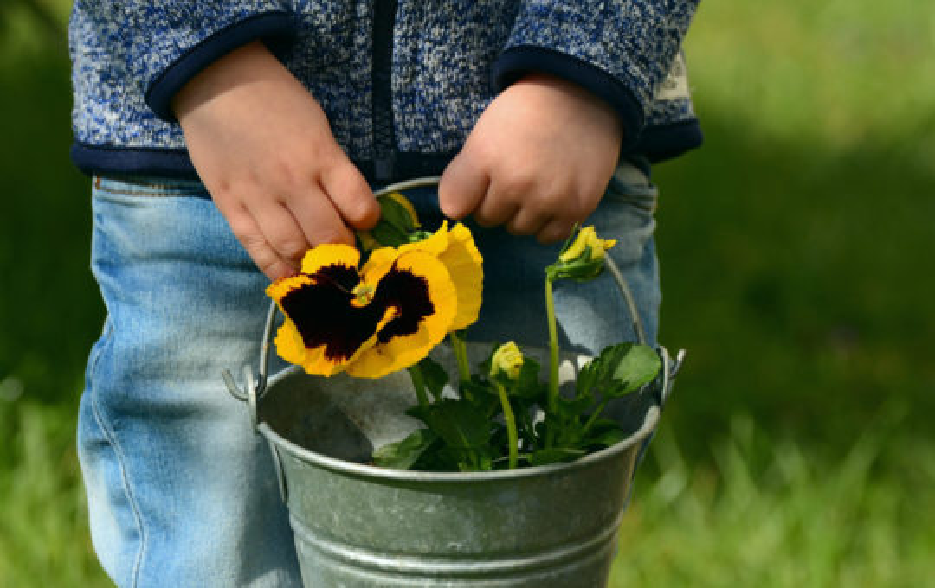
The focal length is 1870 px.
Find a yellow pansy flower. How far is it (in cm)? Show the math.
Position in the image: (362, 310)
Endpoints: (283, 324), (456, 298)
Size in pixels = √((456 − 283)² + (324 − 298)²) = 175 px
Physical size ≈ 7.2 cm
Depth = focal length × physical size / size in pixels = 1870 × 7.2 / 175 = 76.9 cm
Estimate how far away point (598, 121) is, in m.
0.856
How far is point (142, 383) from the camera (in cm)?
93.5
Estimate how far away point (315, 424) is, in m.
0.893
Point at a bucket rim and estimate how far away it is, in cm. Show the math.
Position in the image: (461, 476)
Endpoints: (274, 445), (655, 428)
Size in pixels = √((655 − 274)² + (445 − 428)²) = 381 px
Physical size ≈ 16.2 cm
Depth = focal length × physical size / size in pixels = 1870 × 16.2 / 381 = 79.5 cm
